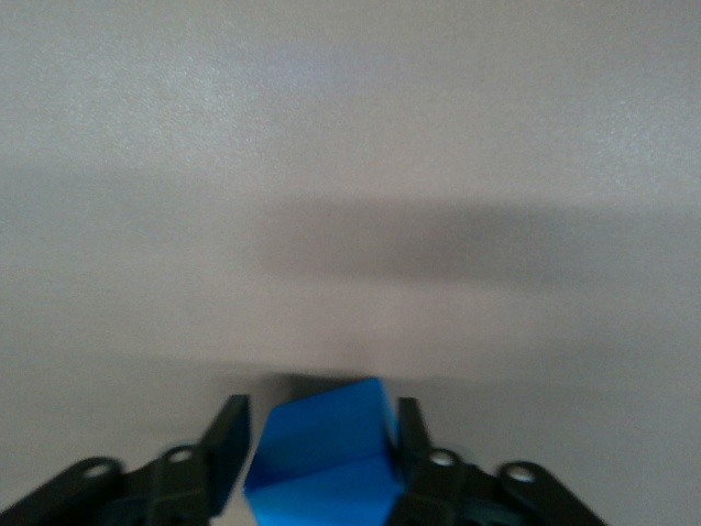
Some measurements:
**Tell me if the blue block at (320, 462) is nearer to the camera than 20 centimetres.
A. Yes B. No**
A.

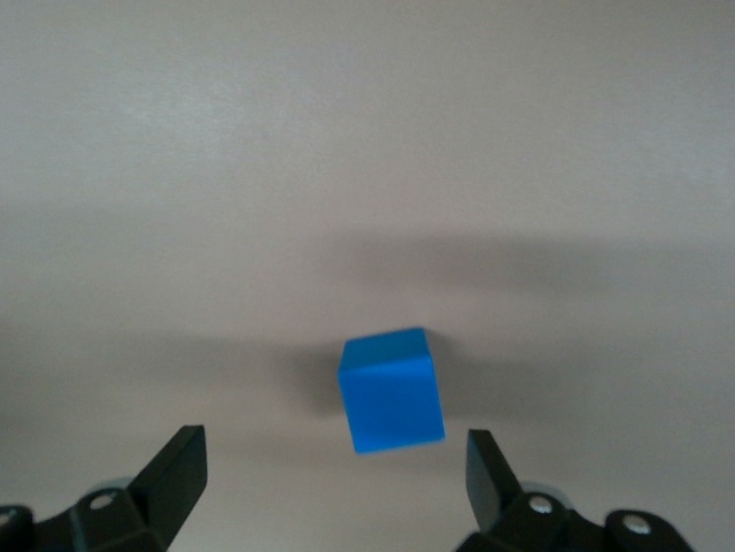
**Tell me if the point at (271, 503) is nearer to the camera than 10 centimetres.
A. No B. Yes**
A.

